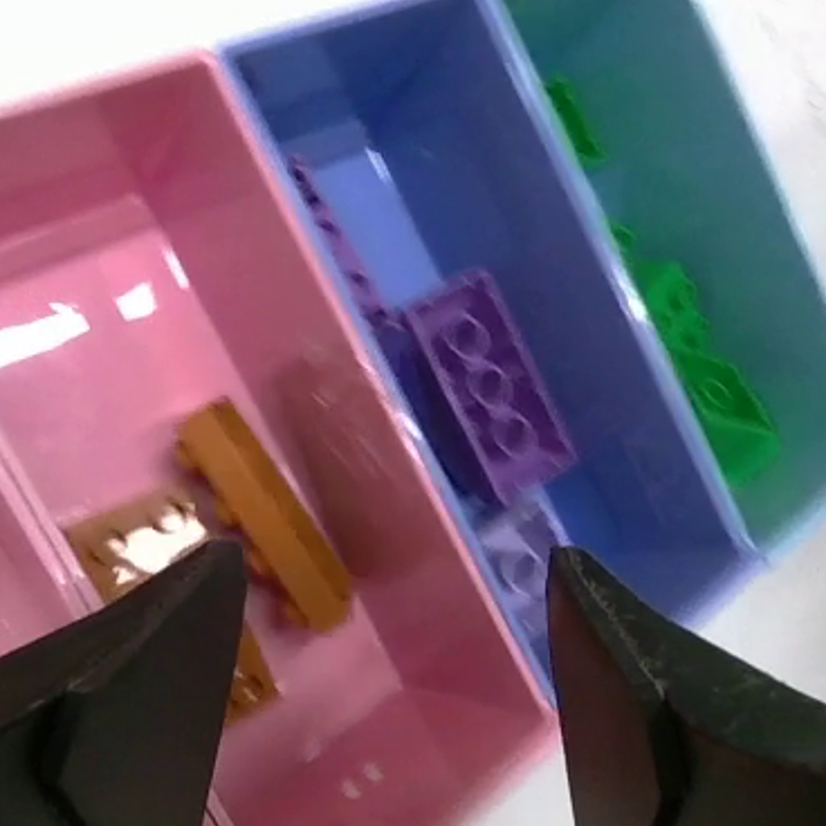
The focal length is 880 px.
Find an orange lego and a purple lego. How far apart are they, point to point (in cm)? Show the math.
Orange lego: pixel (257, 501), depth ≈ 22.9 cm
Purple lego: pixel (472, 346), depth ≈ 26.0 cm
Difference across the image ≈ 7.3 cm
Depth difference = 26.0 - 22.9 = 3.1 cm
Straight-line distance = sqrt(difference across the image^2 + depth difference^2) = sqrt(7.3^2 + 3.1^2) = 7.9 cm
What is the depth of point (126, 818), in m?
0.10
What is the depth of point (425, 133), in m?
0.25
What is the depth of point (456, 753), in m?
0.20
